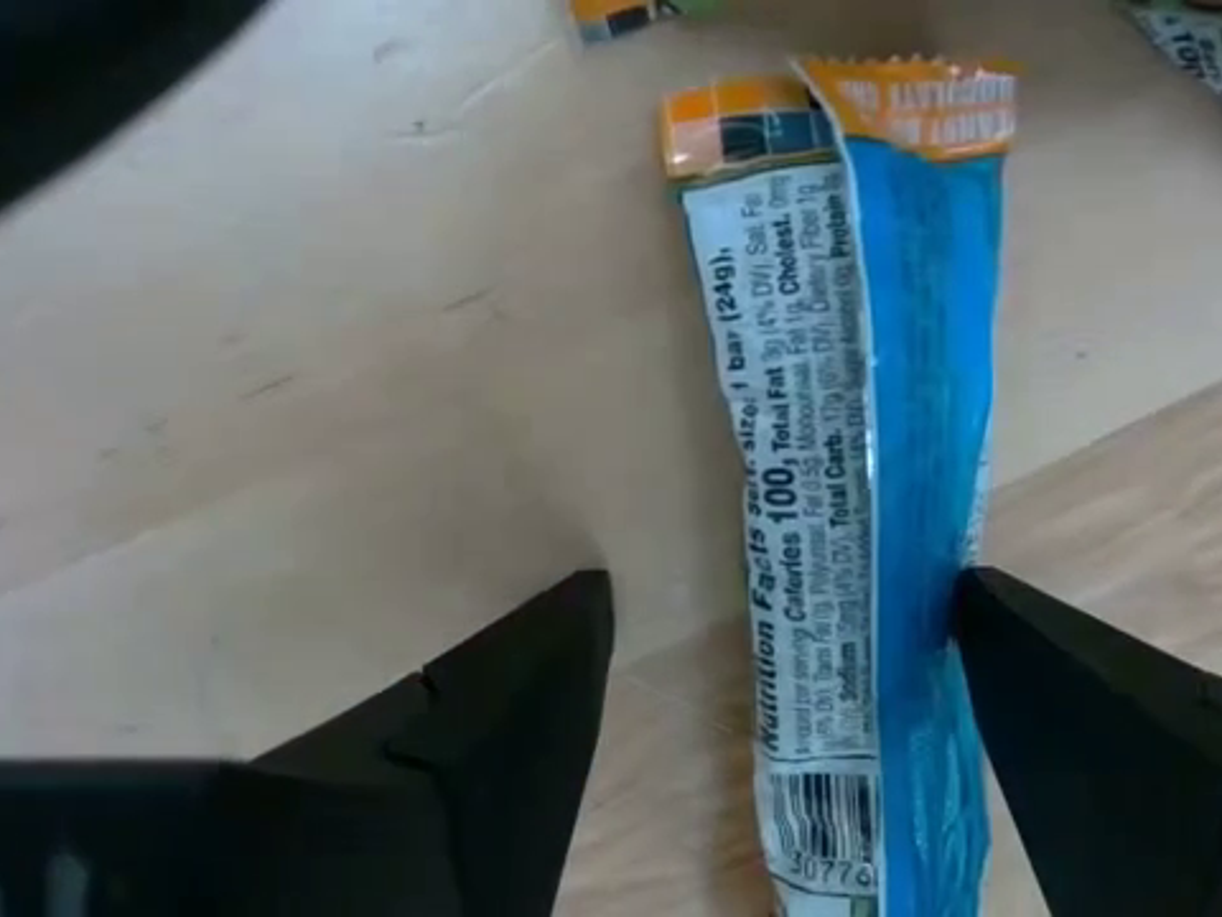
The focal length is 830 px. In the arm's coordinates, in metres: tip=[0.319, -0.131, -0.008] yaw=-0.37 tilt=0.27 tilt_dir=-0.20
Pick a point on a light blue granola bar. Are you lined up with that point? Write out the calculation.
Light blue granola bar: at (856, 485)
Going straight down, the gripper lands at: (790, 610)
Offset right in the image ≈ 0.003 m
Offset up in the image ≈ 0.022 m
Image right, in the arm's axes = (cos(yaw), sin(yaw)) = (cos(-0.37), sin(-0.37)) = (0.932, -0.362)
Image up, in the arm's axes = (-sin(yaw), cos(yaw)) = (0.362, 0.932)
Move = offset right * image right + offset up * image up = 0.003 * (0.932, -0.362) + 0.022 * (0.362, 0.932) = (0.011, 0.019) m
Target = tip + move = (0.319, -0.131) + (0.011, 0.019) = (0.330, -0.112) m
Distance to move = sqrt(0.011^2 + 0.019^2) = 0.022 m
Lined up (within 0.02 m)? 0.022 >= 0.02, so no
